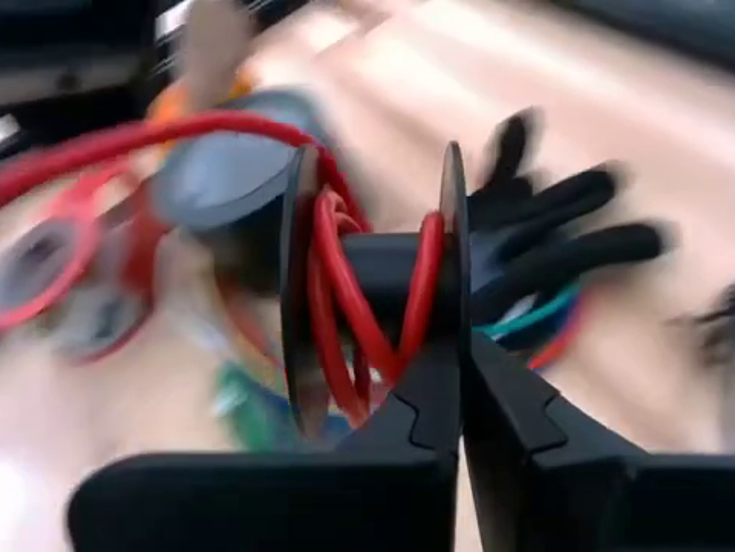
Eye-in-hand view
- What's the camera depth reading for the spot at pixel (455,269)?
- About 10.7 cm.
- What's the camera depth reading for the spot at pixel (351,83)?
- About 41.1 cm.
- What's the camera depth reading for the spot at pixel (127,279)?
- About 32.2 cm.
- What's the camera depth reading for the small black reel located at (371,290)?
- About 11.6 cm.
